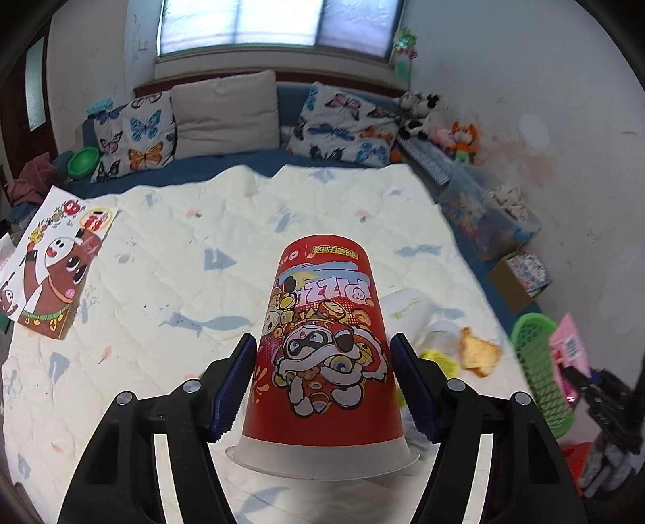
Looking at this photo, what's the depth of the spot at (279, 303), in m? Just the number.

0.115

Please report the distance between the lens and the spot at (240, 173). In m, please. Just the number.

0.405

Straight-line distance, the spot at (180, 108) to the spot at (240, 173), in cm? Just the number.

112.1

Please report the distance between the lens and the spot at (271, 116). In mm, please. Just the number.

1147

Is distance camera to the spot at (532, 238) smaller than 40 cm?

No

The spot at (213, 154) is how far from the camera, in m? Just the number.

1.137

